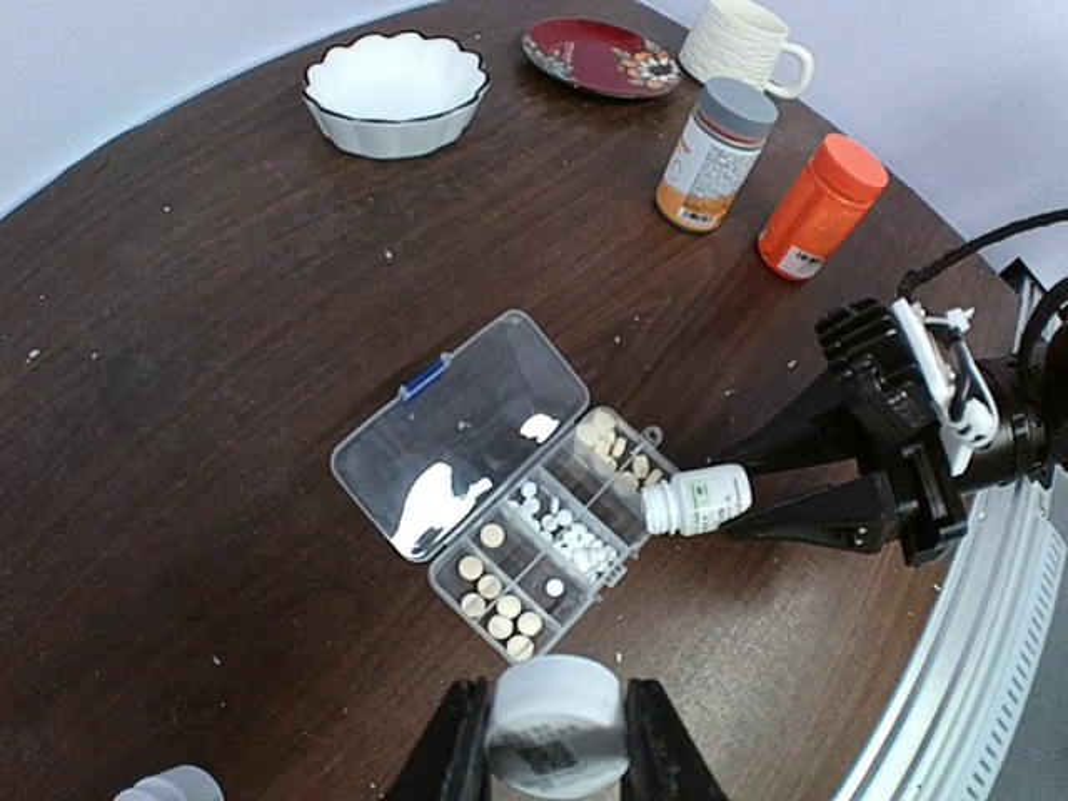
<question>Is the patterned mug's pixel x-coordinate less than half the image width?
(A) no
(B) yes</question>
<answer>A</answer>
<question>Relative to the orange bottle at (843, 179), is the camera's pointing error a leftward one?
(A) yes
(B) no</question>
<answer>A</answer>
<question>Subtracting the camera distance of the patterned mug from that of the orange bottle at (843, 179), is the result negative or positive?
(A) positive
(B) negative</question>
<answer>B</answer>
